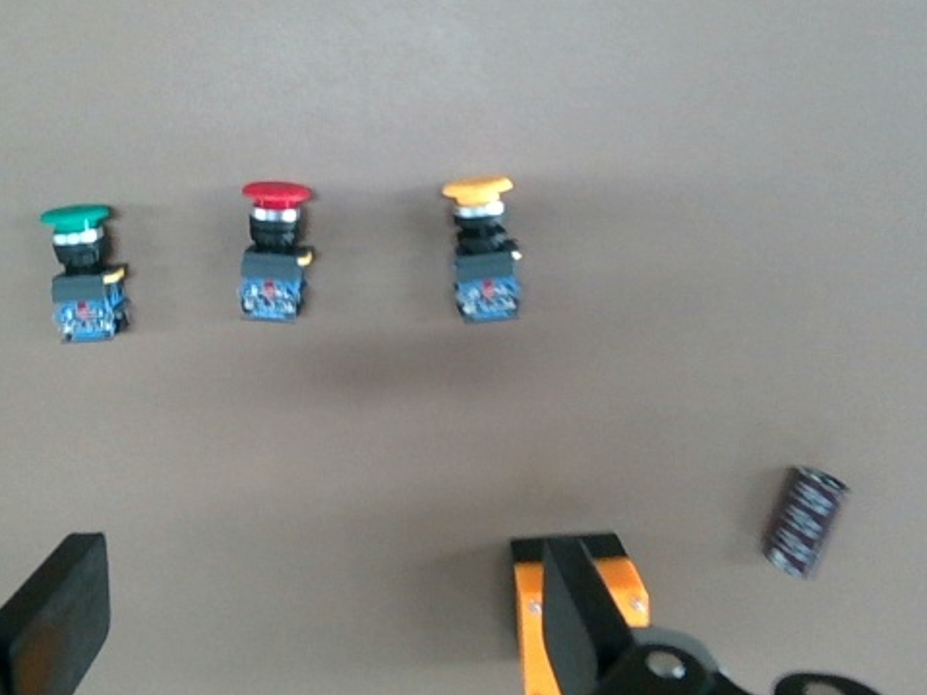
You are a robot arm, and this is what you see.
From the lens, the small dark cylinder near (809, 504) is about 455 mm away.
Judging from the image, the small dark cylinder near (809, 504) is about 65 mm long.
